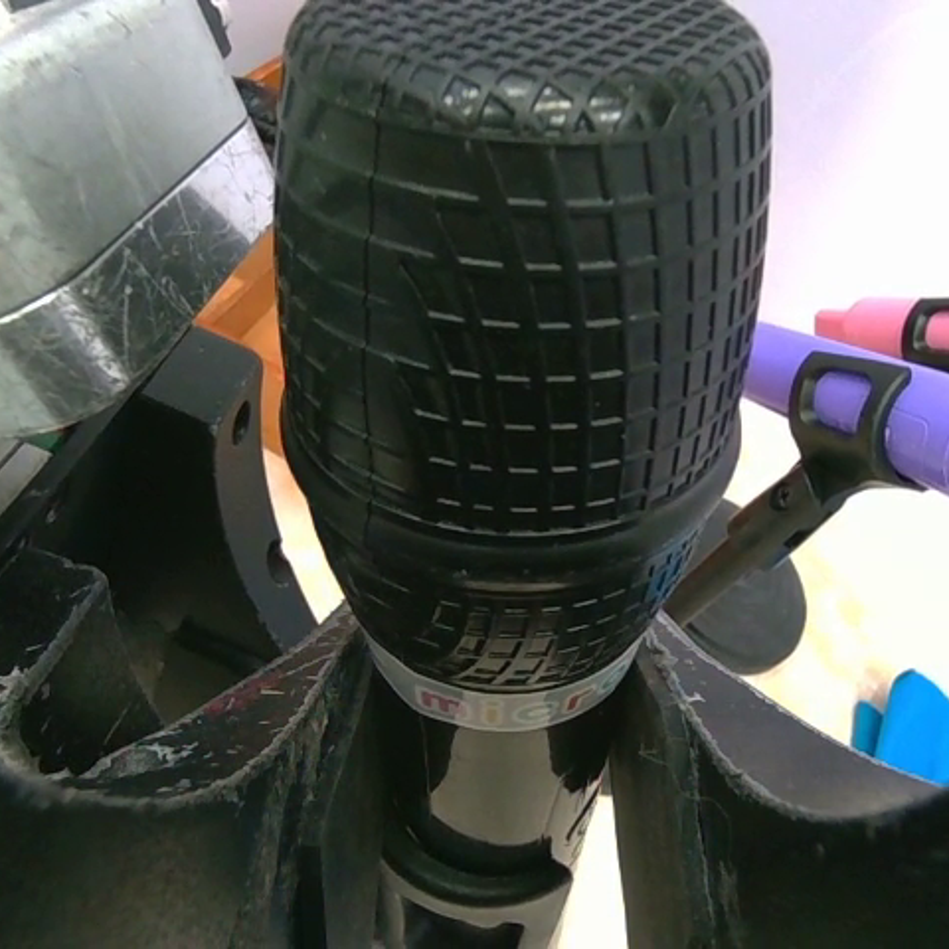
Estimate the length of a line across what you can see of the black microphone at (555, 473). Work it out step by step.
Actual size ≈ 4.4 cm
Edge pixels: (295, 473), (732, 473)
Size in pixels = 732 - 295 = 437 px
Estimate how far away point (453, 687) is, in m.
0.096
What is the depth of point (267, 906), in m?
0.064
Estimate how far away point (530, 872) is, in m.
0.125
